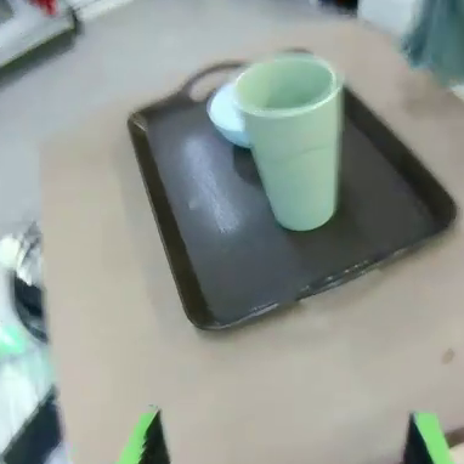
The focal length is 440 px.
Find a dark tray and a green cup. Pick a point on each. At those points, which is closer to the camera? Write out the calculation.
Dark tray: at (241, 267), depth: about 42.9 cm
Green cup: at (289, 92), depth: about 34.9 cm
Compare the depths: 34.9 < 42.9
Closer: green cup
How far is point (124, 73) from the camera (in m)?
2.292
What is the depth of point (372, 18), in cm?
202.2
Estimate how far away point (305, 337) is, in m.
0.390
